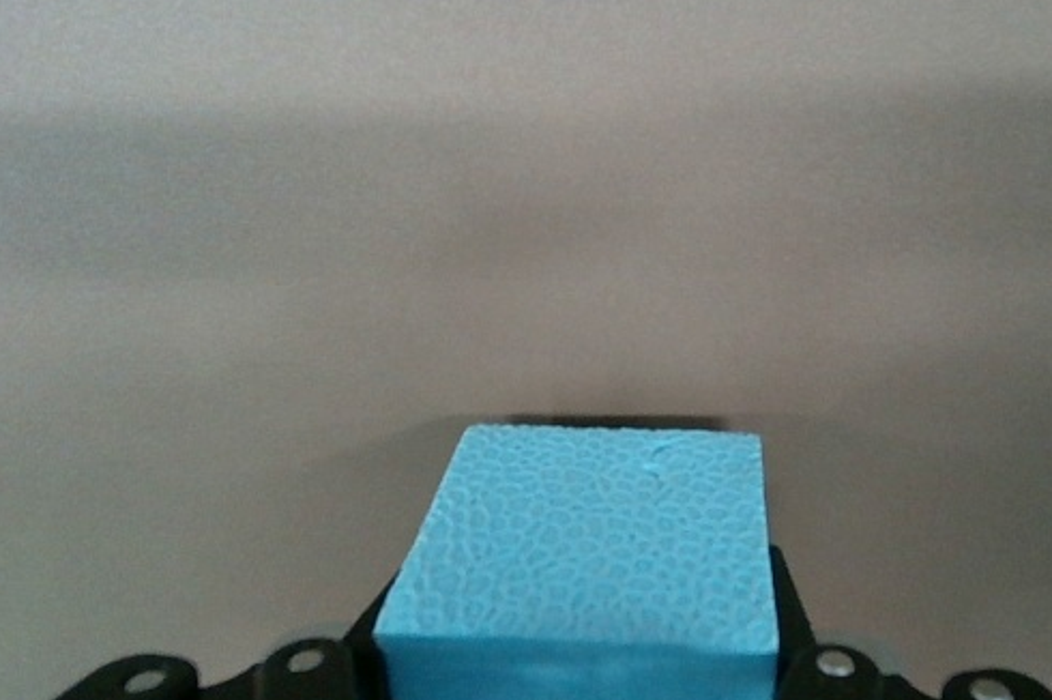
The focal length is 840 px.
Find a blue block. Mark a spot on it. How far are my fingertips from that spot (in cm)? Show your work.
Where the fingertips would meet: at (598, 609), depth: about 16.4 cm
Blue block: at (580, 619), depth: about 12.0 cm
Ahead = object depth - fingertip depth = 12.0 - 16.4 = -4.4 cm
Right of the fingertips: about 0.0 cm
Down from the fingertips: about -1.5 cm
Straight-line distance = sqrt(ahead^2 + right^2 + down^2) = sqrt((-4.4)^2 + 0.0^2 + (-1.5)^2) = 4.6 cm
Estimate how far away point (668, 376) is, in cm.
17.0
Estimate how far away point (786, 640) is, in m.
0.122
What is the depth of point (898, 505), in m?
0.182
